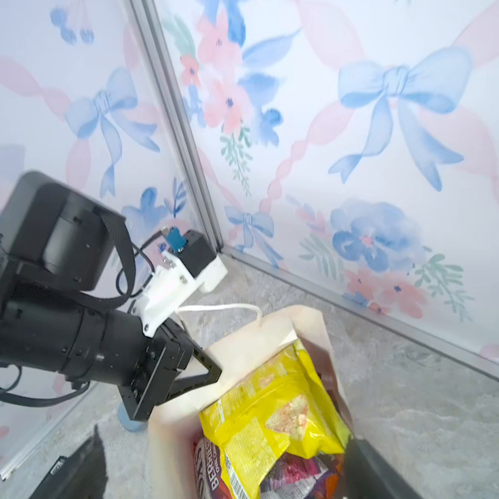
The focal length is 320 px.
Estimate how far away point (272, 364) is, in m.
0.339
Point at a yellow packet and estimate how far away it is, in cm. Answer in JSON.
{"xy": [276, 416], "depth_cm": 27.8}
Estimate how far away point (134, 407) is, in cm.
25.2
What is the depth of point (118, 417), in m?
0.569
